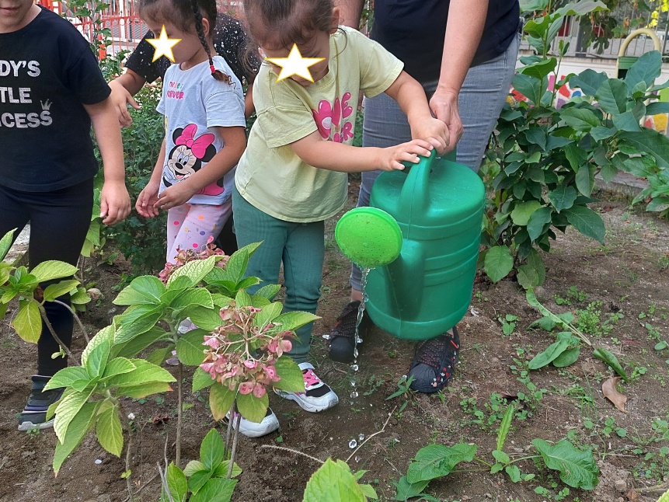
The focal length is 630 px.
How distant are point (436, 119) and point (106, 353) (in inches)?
39.8

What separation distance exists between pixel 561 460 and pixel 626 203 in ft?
9.29

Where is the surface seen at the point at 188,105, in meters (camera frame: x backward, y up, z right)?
(-2.05, 0.48, -0.48)

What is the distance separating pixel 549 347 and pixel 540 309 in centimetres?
25

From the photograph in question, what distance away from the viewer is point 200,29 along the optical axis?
6.66 feet

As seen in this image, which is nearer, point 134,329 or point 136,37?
point 134,329

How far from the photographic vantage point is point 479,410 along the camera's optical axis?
192cm

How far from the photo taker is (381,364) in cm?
219

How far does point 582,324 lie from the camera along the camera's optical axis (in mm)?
2377

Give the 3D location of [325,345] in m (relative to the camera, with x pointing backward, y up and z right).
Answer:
(-2.33, -0.35, -0.03)

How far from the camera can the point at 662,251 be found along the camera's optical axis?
318cm

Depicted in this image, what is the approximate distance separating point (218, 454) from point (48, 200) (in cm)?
103

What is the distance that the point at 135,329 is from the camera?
41.9 inches

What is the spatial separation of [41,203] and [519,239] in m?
1.78

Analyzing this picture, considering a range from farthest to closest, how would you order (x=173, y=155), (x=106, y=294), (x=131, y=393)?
(x=106, y=294) > (x=173, y=155) > (x=131, y=393)

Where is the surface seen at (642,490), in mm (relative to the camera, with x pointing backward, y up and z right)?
(-1612, -608, 781)

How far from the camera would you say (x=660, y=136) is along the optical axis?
2.23 meters

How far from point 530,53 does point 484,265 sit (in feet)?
17.5

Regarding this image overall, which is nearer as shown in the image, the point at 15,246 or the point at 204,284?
the point at 204,284

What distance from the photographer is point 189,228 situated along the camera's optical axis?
2.10 m

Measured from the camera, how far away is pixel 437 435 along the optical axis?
182 centimetres

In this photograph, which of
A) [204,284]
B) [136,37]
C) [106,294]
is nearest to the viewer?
[204,284]
